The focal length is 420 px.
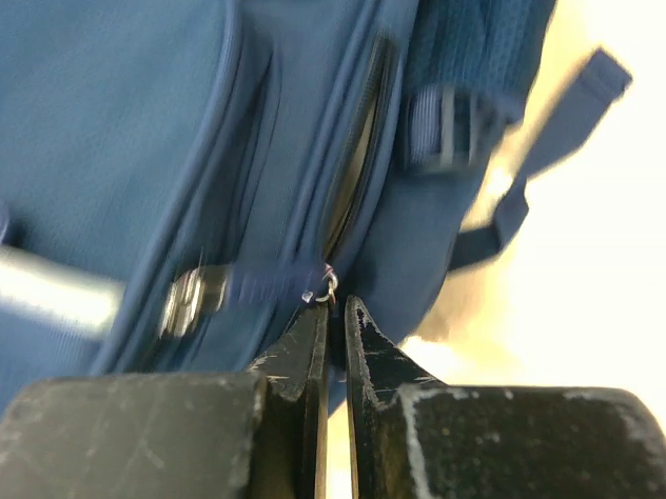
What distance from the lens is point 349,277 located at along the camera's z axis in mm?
144

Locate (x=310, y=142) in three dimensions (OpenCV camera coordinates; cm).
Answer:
(-0.7, -3.2, 12.6)

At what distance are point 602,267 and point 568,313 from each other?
0.026m

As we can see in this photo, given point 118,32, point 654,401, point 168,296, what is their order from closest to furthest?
point 168,296 → point 118,32 → point 654,401

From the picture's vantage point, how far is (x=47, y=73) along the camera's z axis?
0.135 m

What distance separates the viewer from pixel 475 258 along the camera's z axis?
183 mm

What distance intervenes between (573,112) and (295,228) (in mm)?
133

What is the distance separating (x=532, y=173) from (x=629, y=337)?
3.59 inches

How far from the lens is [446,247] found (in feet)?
0.517

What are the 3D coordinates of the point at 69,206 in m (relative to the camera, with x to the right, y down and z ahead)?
(-0.075, -0.012, 0.118)

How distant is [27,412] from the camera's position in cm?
3.3

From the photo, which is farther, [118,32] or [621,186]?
[621,186]

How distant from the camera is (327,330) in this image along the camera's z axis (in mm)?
109

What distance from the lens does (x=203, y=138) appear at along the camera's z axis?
0.359 feet

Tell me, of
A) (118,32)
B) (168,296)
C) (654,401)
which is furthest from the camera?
(654,401)

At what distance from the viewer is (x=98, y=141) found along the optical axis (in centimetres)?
12.3

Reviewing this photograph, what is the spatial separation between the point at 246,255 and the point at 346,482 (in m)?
0.181

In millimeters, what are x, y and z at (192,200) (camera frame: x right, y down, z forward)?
(-37, -13, 110)

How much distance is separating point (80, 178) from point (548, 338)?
0.206 m

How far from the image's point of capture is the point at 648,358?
0.185m

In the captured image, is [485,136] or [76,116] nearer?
[76,116]

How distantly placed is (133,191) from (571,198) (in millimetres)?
186
